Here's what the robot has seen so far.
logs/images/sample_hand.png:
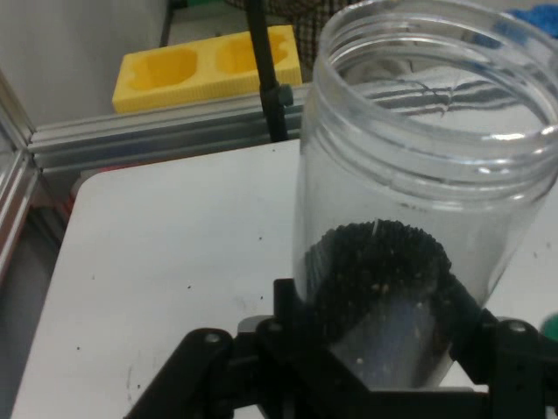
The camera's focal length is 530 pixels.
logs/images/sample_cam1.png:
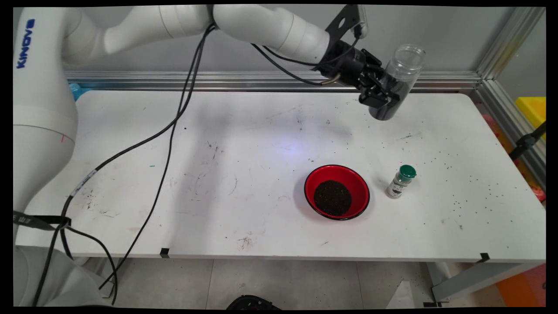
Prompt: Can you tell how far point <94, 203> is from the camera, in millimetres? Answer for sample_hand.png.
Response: 642 mm.

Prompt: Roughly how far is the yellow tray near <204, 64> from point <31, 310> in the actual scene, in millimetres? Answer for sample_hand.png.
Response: 505 mm.

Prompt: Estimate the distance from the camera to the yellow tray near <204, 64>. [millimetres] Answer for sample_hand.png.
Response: 868 mm.

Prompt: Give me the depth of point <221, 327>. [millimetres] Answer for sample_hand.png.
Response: 484 mm.

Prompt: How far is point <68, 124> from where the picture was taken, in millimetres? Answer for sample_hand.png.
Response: 842 mm.

